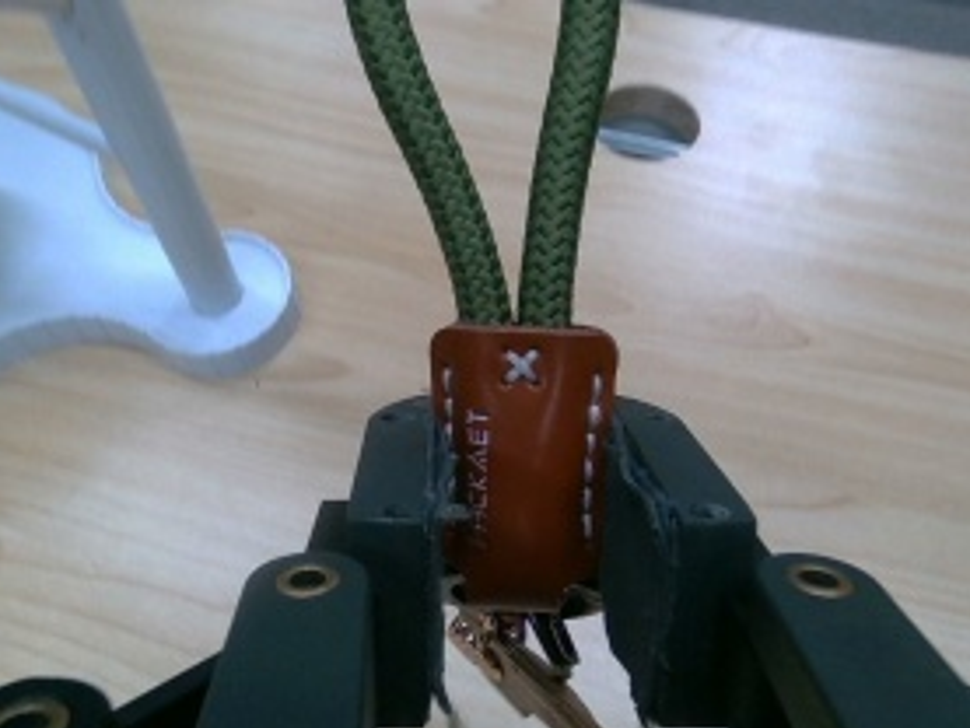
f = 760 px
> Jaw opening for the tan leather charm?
About 1.7 centimeters, judging by the image.
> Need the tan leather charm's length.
I make the tan leather charm about 3.4 centimeters.
